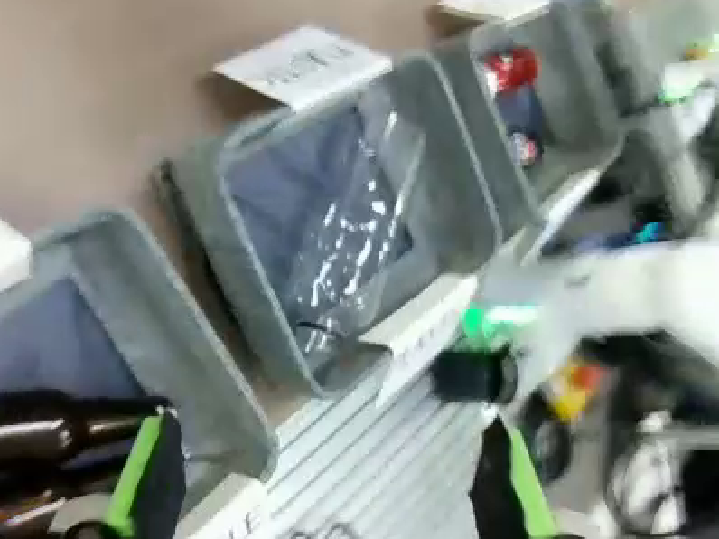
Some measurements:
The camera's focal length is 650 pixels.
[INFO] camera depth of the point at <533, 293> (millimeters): 724
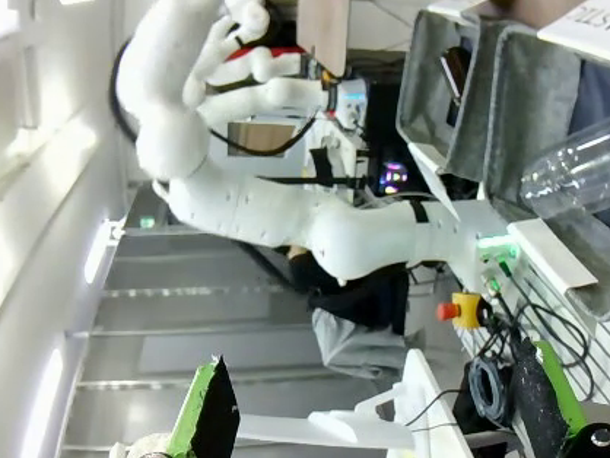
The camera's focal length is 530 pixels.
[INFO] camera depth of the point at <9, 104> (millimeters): 3012
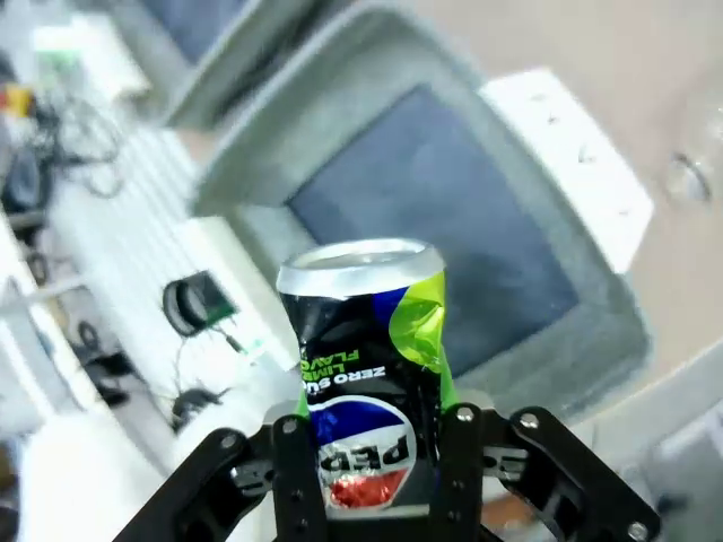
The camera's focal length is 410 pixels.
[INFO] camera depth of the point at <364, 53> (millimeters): 254
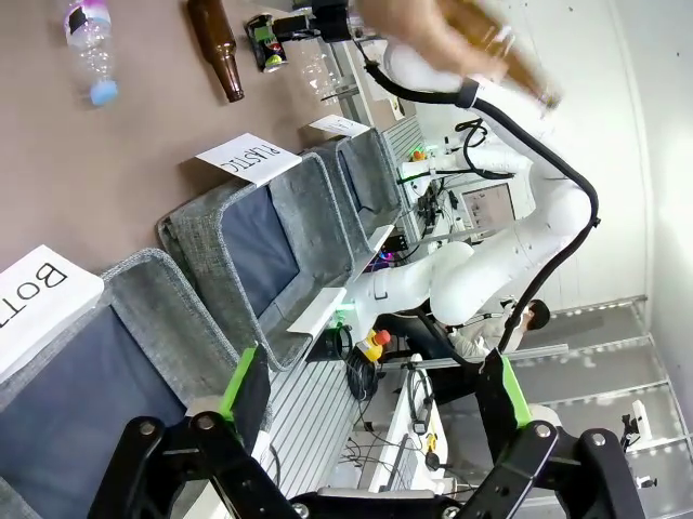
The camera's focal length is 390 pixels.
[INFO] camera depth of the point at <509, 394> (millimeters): 109
